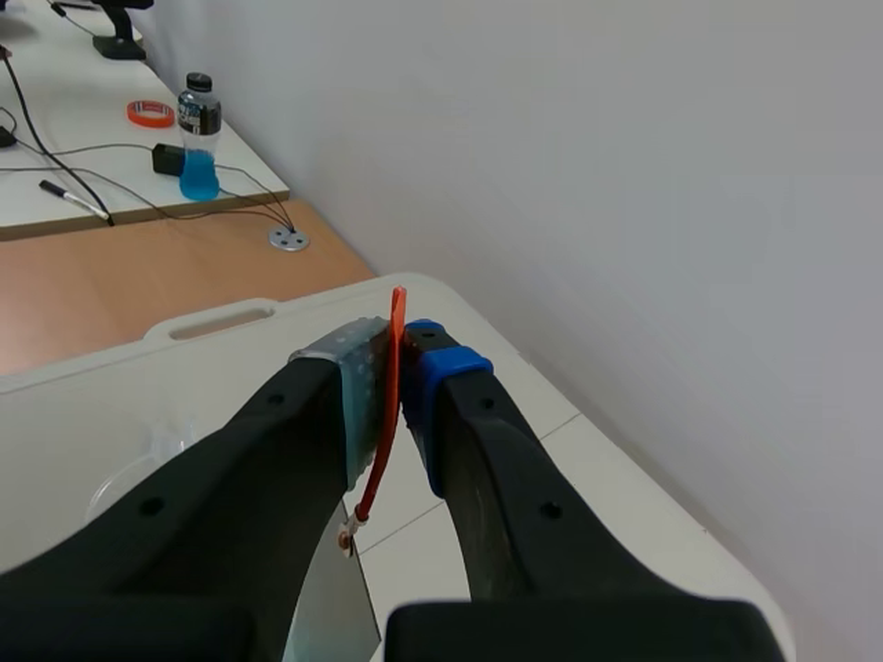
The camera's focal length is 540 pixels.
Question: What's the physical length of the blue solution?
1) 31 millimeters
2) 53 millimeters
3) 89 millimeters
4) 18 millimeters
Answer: 3) 89 millimeters

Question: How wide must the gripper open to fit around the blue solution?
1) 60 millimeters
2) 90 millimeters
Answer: 1) 60 millimeters

